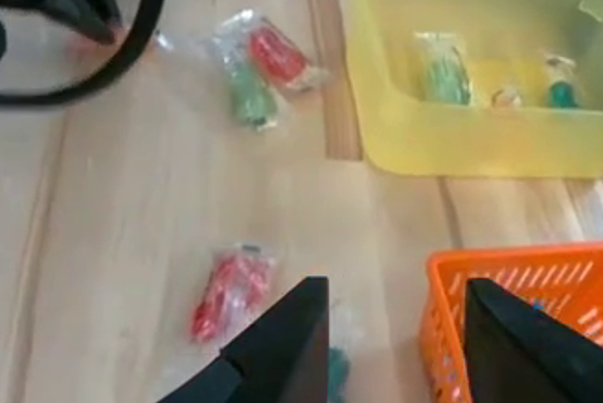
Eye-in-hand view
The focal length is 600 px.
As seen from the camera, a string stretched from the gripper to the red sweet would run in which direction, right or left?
left

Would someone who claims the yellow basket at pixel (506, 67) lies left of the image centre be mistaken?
yes

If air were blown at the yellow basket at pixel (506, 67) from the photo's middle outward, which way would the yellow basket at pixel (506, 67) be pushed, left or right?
right

